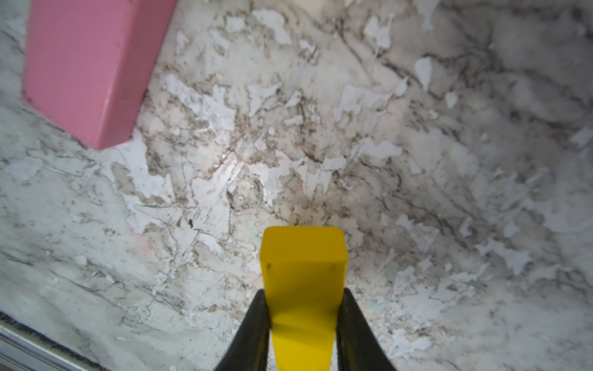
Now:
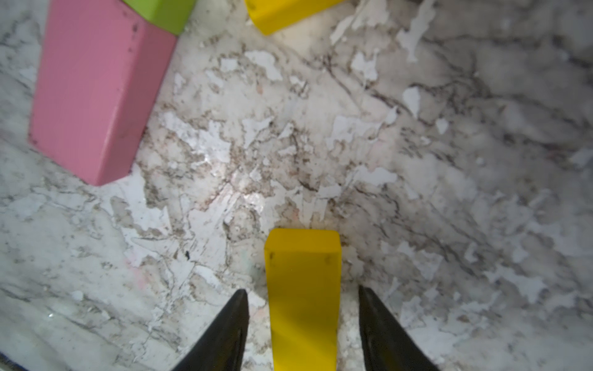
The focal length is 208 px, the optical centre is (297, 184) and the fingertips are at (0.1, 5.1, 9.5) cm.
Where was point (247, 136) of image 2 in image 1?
[253, 104]
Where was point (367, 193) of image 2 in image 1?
[372, 166]
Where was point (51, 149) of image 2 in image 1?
[47, 110]
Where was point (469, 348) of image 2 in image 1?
[454, 314]
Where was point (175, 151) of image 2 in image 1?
[177, 117]
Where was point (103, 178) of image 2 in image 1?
[103, 143]
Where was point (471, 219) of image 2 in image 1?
[469, 194]
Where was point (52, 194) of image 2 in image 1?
[49, 158]
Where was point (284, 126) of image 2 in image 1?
[291, 94]
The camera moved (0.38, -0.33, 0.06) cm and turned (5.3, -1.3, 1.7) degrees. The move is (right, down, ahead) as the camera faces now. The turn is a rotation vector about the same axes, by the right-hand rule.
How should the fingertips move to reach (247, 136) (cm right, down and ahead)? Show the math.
Same point in image 1: (253, 104)
Lens distortion: small
With the camera's turn undone = (253, 104) rotated by (-5.3, 1.3, -1.7) degrees = (257, 127)
Parallax in x = 257 - 247 = 10 px
Pixels from centre = 257 - 297 = -40 px
Depth = (focal length * move right - pixels from centre * move ahead) / parallax = (208 * 0.38 - (-40) * 0.06) / 10 = (79.04 - (-2.4)) / 10 = 81.44 / 10 = 8.1 cm
Right of the camera ~ -2.0 cm
Down from the camera ~ -1.7 cm
From the fingertips = (right, down, depth) - fingertips = (-2.0, -1.7, 8.1) - (0.1, 5.1, 9.5) = (-2.1, -6.8, -1.4) cm
Is that point where the fingertips would close? no
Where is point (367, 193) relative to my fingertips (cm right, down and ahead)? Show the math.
Same point in image 1: (372, 166)
Lens distortion: small, but non-square pixels can throw off triangulation
Depth by eye ~ 8.4 cm
Right of the camera = (x - centre x) * depth / focal length = (367 - 297) * 8.4 / 208 = 2.8 cm
Down from the camera = (y - centre y) * depth / focal length = (193 - 184) * 8.4 / 208 = 0.4 cm
From the fingertips = (right, down, depth) - fingertips = (2.8, 0.4, 8.4) - (0.1, 5.1, 9.5) = (2.7, -4.7, -1.1) cm
Is that point where the fingertips would close? no
